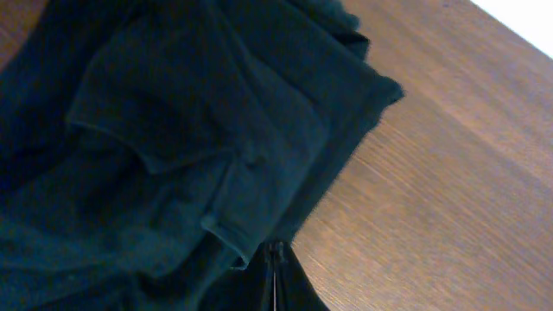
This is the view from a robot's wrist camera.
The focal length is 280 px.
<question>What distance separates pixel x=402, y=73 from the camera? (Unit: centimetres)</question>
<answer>30.7 centimetres.</answer>
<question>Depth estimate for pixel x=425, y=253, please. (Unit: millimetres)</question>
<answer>269 millimetres.</answer>
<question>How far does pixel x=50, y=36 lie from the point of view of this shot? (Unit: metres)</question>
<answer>0.194 metres.</answer>
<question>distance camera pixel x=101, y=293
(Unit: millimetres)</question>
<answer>189 millimetres.</answer>
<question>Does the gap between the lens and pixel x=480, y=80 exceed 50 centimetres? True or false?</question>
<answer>False.</answer>
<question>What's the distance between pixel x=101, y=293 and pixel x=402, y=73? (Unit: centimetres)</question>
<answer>33.7 centimetres.</answer>
